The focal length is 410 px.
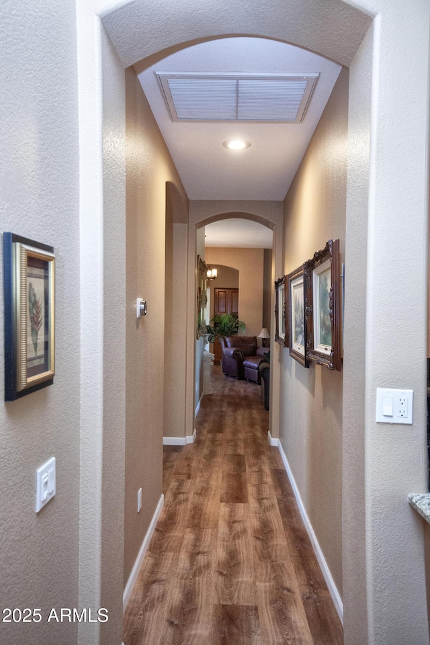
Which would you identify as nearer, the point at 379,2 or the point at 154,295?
the point at 379,2

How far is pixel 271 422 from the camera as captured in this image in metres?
4.64

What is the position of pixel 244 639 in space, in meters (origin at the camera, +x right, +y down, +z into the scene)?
(0.13, 1.42, 1.83)

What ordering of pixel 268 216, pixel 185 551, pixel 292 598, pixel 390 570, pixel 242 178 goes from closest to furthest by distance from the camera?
pixel 390 570 < pixel 292 598 < pixel 185 551 < pixel 242 178 < pixel 268 216

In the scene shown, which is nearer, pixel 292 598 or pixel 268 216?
pixel 292 598

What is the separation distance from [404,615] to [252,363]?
7.15 meters

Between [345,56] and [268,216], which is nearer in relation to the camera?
[345,56]

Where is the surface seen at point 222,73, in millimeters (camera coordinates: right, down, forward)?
(39, -1244, 2037)

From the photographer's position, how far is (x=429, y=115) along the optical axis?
4.20ft

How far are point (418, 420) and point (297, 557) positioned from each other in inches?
63.7

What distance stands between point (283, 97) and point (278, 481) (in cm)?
295

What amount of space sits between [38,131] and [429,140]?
115cm

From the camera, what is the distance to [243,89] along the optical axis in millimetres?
2152

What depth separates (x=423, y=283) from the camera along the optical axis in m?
1.27

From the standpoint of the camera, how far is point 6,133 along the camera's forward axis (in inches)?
34.6

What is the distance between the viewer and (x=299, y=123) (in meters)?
2.54

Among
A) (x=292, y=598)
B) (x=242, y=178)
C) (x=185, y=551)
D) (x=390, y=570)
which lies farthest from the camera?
(x=242, y=178)

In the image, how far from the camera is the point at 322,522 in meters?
2.32

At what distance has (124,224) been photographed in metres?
1.56

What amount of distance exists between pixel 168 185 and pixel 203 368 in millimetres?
3926

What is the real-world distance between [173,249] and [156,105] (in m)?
2.17

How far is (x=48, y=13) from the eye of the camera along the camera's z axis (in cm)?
108

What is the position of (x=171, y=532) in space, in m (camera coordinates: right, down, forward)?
(-0.29, 1.40, 2.71)
